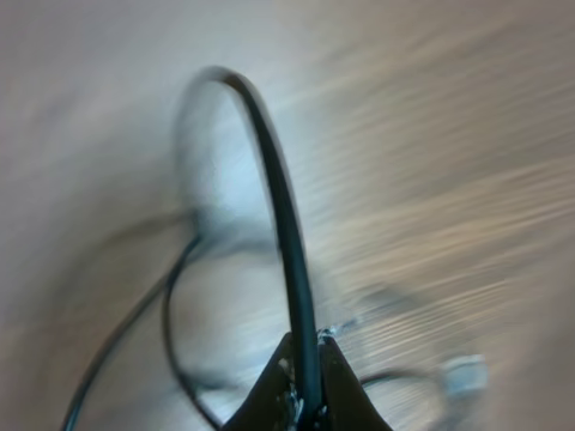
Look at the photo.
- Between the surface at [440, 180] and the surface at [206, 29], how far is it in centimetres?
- Around 20.3 centimeters.
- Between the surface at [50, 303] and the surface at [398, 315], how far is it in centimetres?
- Around 23.9 centimeters.
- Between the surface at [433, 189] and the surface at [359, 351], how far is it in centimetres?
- Around 13.8 centimeters.
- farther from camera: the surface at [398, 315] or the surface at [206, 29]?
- The surface at [398, 315] is more distant.
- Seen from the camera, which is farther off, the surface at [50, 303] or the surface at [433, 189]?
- The farther one is the surface at [433, 189].
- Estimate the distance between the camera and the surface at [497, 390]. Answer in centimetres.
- Close to 32.7 centimeters.
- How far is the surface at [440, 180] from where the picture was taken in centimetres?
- Roughly 30.3 centimeters.
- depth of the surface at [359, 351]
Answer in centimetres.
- About 29.5 centimeters from the camera.
